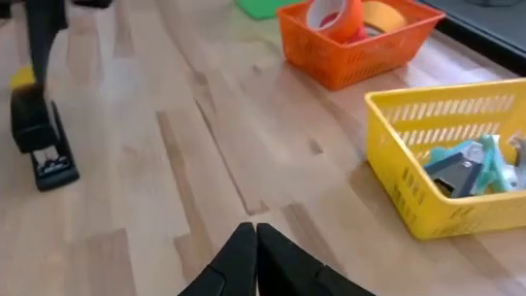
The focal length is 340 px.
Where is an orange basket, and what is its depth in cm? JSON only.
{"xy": [338, 63], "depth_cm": 33.0}
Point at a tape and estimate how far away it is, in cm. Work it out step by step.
Pixel: (333, 17)
Opposite edges: (305, 21), (362, 21)
Span in pixels = 362 − 305 = 57 px
Real span ≈ 5.7 cm
Depth = focal length × real span / span in pixels = 340 × 5.7 / 57 = 34.0 cm
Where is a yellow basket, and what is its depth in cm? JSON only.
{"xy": [423, 118], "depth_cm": 27.3}
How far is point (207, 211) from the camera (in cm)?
25.3
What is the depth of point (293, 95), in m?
0.359
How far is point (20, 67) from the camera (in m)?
0.408
